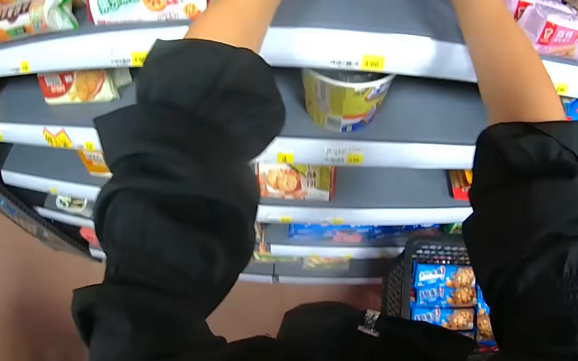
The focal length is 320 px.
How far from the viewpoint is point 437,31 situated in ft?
1.021

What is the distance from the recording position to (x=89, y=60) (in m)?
0.348

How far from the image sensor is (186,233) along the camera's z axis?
0.172m

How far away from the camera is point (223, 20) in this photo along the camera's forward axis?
8.90 inches

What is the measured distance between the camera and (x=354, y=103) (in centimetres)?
42.4

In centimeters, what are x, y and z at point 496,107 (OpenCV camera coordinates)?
(18.2, -6.0, 23.6)

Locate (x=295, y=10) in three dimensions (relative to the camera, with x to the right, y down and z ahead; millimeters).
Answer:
(4, -192, 331)

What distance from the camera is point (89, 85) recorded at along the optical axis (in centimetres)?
51.1

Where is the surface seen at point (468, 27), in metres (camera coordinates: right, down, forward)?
(0.174, -0.147, 0.255)

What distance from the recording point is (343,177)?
2.228 feet

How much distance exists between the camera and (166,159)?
0.178 m

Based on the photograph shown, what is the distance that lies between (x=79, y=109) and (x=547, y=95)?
0.740 m

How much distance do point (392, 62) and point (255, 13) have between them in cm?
16.5

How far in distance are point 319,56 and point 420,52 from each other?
0.114 meters

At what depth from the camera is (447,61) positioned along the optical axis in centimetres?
32.0
